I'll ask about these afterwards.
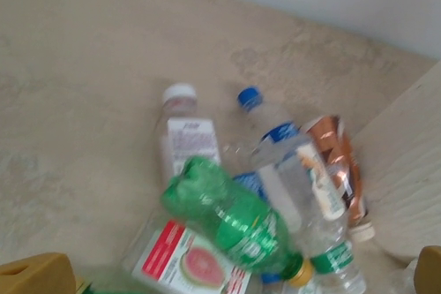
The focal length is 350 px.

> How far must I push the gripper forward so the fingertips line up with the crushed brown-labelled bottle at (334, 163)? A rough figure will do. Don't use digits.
twelve inches
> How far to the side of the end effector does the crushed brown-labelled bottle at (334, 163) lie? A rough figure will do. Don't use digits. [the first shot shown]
right by five inches
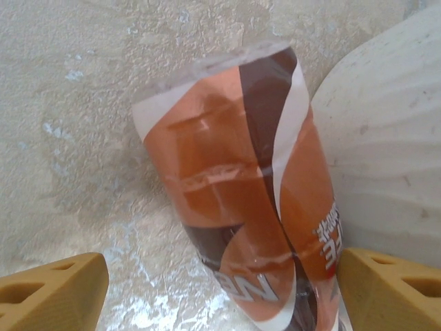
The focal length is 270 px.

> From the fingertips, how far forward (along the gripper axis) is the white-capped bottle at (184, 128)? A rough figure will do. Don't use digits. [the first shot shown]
eleven inches
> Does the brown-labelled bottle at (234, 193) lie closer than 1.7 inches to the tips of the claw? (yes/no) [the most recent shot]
yes
